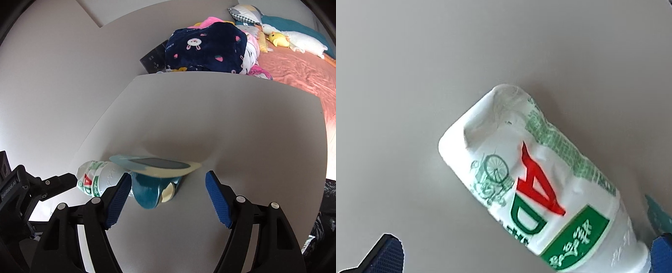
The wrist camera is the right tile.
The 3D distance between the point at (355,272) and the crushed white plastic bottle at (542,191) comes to 0.088 m.
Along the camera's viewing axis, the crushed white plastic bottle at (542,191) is 0.137 m out.
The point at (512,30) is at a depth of 0.207 m.
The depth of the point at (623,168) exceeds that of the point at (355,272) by 0.128 m.
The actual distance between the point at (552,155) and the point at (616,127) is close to 0.092 m.
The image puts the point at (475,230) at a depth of 0.157 m.
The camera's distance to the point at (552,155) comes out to 0.147 m.
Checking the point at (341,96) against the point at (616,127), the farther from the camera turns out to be the point at (616,127).
